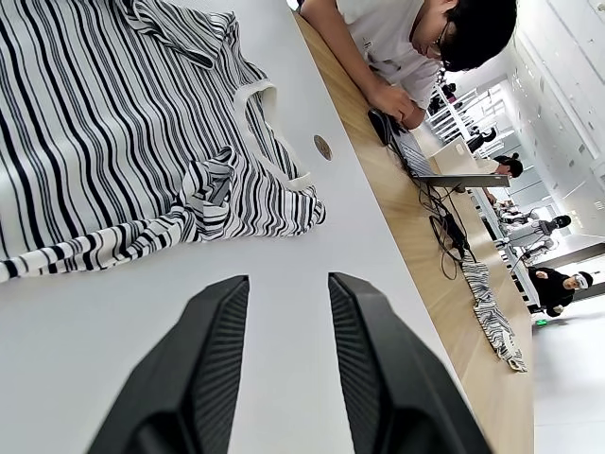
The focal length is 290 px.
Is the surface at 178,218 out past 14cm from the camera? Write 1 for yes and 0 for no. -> 1
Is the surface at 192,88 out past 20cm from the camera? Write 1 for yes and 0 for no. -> 1
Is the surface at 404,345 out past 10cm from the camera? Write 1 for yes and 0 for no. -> 0
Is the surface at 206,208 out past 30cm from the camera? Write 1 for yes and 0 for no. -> 0
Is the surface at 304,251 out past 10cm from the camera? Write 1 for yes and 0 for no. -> 1
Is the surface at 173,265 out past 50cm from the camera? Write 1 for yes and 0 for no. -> 0
